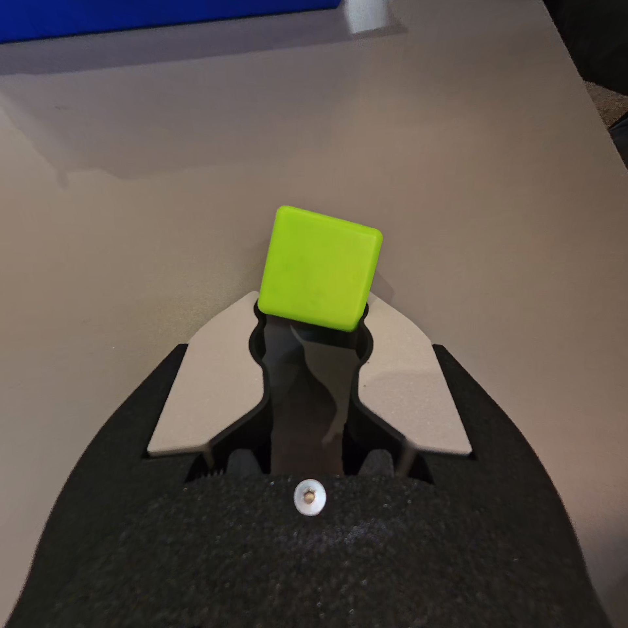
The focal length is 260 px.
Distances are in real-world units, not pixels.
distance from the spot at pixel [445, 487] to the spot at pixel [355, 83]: 227 millimetres.
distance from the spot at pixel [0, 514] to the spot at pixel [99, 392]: 65 millimetres.
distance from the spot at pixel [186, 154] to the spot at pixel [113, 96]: 66 millimetres.
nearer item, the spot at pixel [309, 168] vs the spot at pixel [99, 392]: The spot at pixel [99, 392].
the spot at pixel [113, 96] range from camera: 170 millimetres.
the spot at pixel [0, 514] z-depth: 121 millimetres.
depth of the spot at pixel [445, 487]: 54 millimetres.
